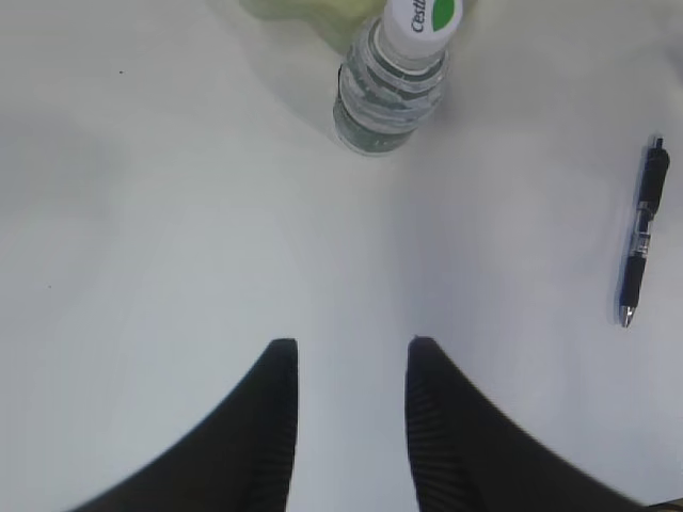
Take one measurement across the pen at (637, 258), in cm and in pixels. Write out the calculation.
Actual size ≈ 14.7 cm
Edges: (623, 325), (662, 139)
Apparent size = √((662 - 623)² + (325 - 139)²) = 190 px
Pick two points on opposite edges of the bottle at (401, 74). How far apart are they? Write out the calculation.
Actual size ≈ 5.8 cm
Edges: (344, 61), (444, 84)
Apparent size = √((444 - 344)² + (84 - 61)²) = 103 px
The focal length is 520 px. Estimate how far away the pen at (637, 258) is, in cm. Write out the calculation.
Depth = focal length × actual size / apparent size = 520 × 14.7 / 190 = 40.2 cm
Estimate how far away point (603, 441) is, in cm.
39.9
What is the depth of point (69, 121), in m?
0.39
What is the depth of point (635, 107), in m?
0.41
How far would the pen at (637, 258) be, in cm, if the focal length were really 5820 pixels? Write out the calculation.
Depth = focal length × actual size / apparent size = 5820 × 14.7 / 190 = 450.3 cm
